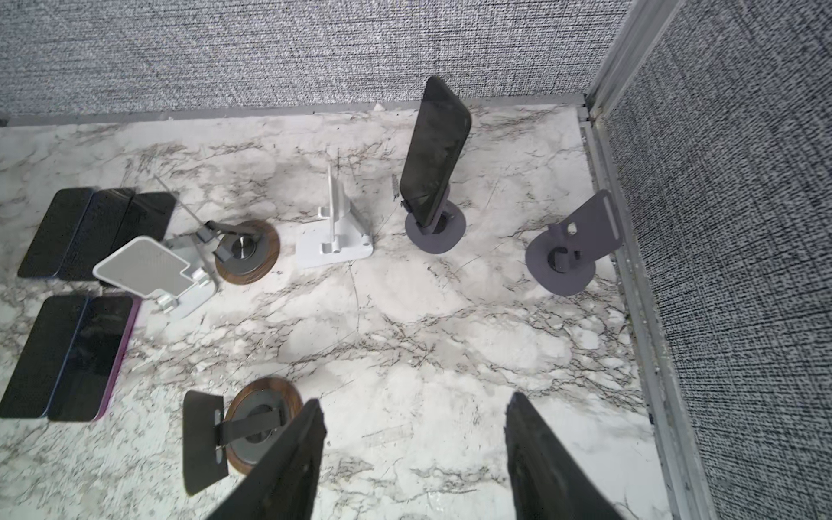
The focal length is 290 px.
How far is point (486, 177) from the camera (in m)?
0.442
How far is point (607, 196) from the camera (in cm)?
28.0
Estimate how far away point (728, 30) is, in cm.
30.4
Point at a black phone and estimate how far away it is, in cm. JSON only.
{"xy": [70, 201], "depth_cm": 48.2}
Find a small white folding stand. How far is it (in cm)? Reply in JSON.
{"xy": [160, 273], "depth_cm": 36.8}
